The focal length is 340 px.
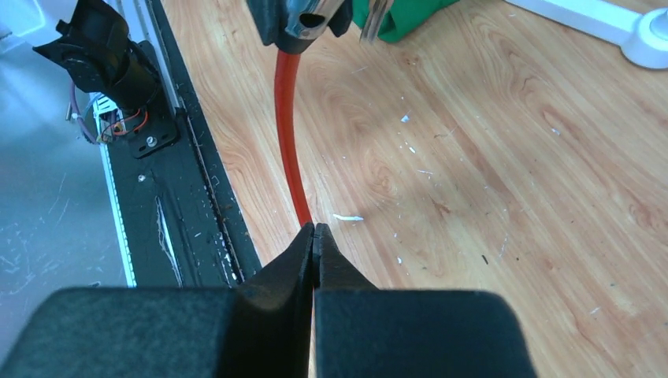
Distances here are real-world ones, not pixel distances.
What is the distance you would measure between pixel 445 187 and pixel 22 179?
58.6cm

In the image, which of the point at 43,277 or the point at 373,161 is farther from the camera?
the point at 43,277

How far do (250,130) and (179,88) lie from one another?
0.146 metres

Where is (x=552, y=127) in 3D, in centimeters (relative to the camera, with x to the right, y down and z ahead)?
(24.0, -6.4, 36.3)

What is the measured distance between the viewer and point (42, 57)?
571mm

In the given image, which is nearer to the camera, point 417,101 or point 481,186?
point 481,186

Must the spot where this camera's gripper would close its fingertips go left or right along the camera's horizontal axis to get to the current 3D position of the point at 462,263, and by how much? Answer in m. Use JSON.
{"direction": "right", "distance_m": 0.137}

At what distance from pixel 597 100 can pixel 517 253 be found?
0.635ft

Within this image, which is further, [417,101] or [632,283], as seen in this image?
[417,101]

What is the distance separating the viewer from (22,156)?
1.651ft

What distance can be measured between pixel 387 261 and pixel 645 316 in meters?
0.227

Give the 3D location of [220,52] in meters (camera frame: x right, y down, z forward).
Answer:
(-0.163, -0.199, 0.497)

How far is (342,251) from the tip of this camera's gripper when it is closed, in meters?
0.222

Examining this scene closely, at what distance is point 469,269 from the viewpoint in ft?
1.095

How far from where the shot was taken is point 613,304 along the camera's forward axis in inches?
11.84

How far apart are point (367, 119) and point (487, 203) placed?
0.166 metres

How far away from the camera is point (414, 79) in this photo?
41.7 centimetres

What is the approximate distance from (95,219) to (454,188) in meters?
0.449

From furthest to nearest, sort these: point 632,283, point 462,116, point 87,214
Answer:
point 87,214
point 462,116
point 632,283

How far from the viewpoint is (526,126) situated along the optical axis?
1.212 ft

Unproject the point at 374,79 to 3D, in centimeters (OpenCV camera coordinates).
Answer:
(5.5, -13.5, 42.8)

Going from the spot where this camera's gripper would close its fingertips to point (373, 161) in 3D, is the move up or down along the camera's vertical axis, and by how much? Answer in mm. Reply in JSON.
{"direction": "up", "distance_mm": 49}

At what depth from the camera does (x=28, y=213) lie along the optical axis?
0.465 m

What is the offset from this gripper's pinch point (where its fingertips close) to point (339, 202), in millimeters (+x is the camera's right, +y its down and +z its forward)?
(15, -2, 235)

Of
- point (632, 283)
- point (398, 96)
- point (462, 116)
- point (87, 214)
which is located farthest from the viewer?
point (87, 214)

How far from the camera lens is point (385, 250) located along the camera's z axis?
14.02 inches

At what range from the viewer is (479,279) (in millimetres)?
329
